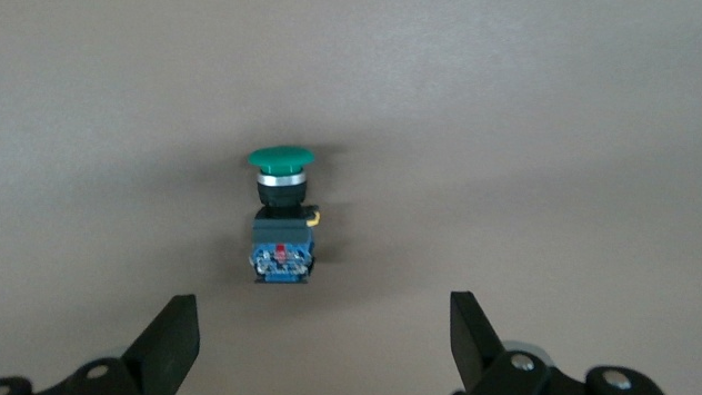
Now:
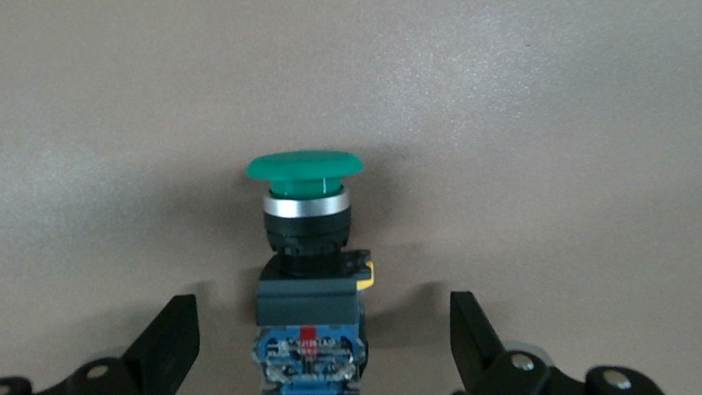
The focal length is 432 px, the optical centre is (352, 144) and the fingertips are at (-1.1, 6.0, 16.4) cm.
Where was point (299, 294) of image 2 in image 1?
[275, 227]
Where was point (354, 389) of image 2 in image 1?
[305, 279]
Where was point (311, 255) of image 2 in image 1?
[282, 206]
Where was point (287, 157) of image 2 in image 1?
[270, 151]
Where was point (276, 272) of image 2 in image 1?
[263, 215]
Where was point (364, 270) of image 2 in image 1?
[312, 216]
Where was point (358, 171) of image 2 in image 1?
[311, 161]
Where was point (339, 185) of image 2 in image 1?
[300, 168]
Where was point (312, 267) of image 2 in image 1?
[283, 212]
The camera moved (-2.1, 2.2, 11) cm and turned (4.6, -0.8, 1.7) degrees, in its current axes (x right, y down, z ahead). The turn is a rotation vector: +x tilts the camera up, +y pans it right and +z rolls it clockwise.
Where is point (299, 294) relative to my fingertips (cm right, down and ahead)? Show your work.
Match in image 1: (275, 227)
Lens distortion: small, but there's too little parallax to triangulate reliably
Estimated depth ~ 14.3 cm
Right of the camera = (x - centre x) * depth / focal length = (299 - 352) * 14.3 / 432 = -1.8 cm
Down from the camera = (y - centre y) * depth / focal length = (294 - 144) * 14.3 / 432 = 5.0 cm
Offset = (right, down, depth) - fingertips = (-1.8, 5.0, 14.3) - (-1.1, 6.0, 16.4) = (-0.7, -1.0, -2.1) cm
Between the fingers? maybe
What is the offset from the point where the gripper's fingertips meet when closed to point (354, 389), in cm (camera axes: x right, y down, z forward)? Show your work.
Match in image 1: (305, 279)
Lens distortion: small
Corrected for the turn = (305, 279) rotated by (-4.6, 0.8, -1.7) degrees = (314, 319)
Parallax in y = 319 - 389 = -70 px
Pixels from centre = 319 - 144 = 175 px
Depth = (focal length * move down - pixels from centre * move ahead) / parallax = (432 * 2.2 - 175 * 11) / (-70) = (950.4 - 1925) / (-70) = -974.6 / (-70) = 13.9 cm
Right of the camera = (x - centre x) * depth / focal length = (354 - 352) * 13.9 / 432 = 0.1 cm
Down from the camera = (y - centre y) * depth / focal length = (389 - 144) * 13.9 / 432 = 7.9 cm
Offset = (right, down, depth) - fingertips = (0.1, 7.9, 13.9) - (-1.1, 6.0, 16.4) = (1.2, 1.9, -2.5) cm
Between the fingers? maybe
